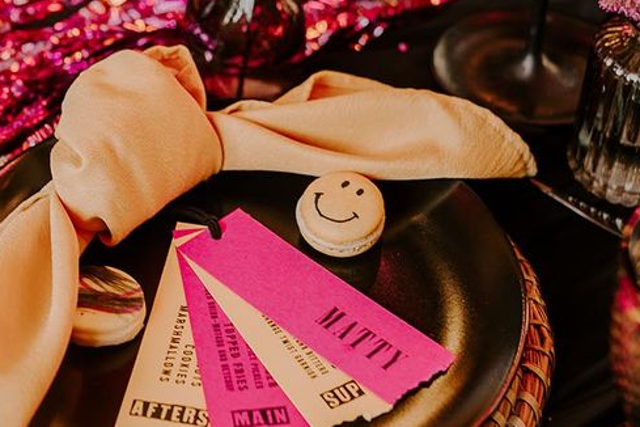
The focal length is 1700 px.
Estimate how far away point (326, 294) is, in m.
0.828
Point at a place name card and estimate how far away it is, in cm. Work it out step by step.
Location: (263, 346)
Opposite edges: (140, 343), (452, 356)
Size in the image = √((452 − 140)² + (356 − 343)²) = 312 px
Physical size ≈ 14.6 cm
Distance = focal length × physical size / size in the image = 1700 × 14.6 / 312 = 79.6 cm
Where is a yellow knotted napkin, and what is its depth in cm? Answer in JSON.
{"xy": [107, 199], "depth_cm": 83.0}
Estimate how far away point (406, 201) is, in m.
0.879
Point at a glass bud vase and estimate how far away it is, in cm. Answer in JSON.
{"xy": [244, 11], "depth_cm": 98.7}
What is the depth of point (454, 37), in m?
1.051
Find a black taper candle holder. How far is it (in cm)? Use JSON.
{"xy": [520, 37], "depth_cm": 104.8}
